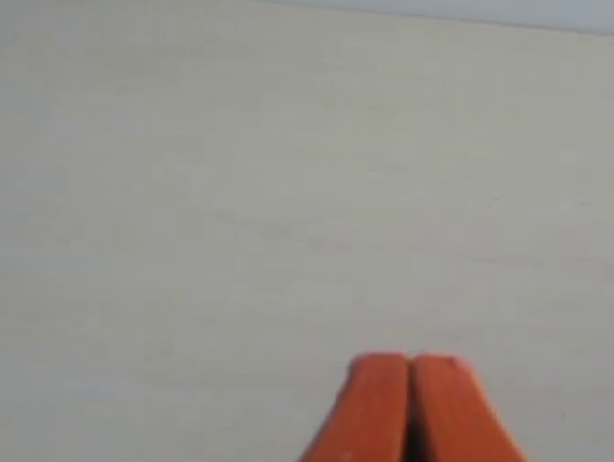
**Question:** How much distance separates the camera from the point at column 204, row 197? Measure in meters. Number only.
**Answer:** 0.464

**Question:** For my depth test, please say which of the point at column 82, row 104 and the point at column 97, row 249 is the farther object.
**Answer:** point at column 82, row 104

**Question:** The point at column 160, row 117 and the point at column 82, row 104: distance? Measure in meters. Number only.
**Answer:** 0.046

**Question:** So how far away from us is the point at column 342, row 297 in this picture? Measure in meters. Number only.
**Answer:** 0.404

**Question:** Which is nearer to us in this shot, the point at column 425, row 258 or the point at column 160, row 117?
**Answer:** point at column 425, row 258

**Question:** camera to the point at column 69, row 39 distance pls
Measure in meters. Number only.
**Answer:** 0.604

